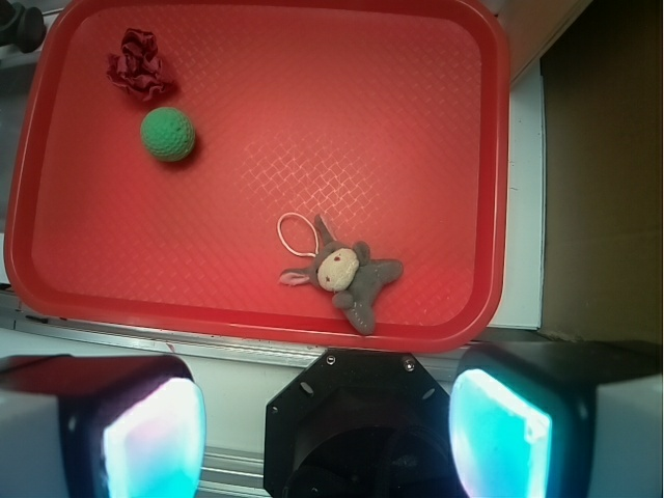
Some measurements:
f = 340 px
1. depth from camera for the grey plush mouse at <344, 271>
241 millimetres.
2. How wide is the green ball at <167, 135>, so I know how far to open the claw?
41 millimetres.
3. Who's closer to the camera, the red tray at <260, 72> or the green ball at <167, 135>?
The green ball.
